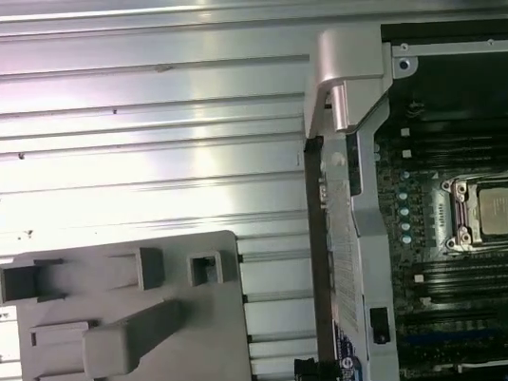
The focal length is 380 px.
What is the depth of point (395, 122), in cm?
35.1
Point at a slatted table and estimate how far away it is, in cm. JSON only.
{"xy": [133, 143], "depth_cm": 37.5}
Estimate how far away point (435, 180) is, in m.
0.359
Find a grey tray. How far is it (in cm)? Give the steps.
Pixel: (218, 314)
Edge pixels: (21, 360), (247, 333)
Size in the image = √((247 − 21)² + (360 − 333)²) = 228 px
Real size ≈ 21.8 cm
Depth = focal length × real size ÷ size in the image = 380 × 21.8 ÷ 228 = 36.3 cm
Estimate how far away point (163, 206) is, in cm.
37.3
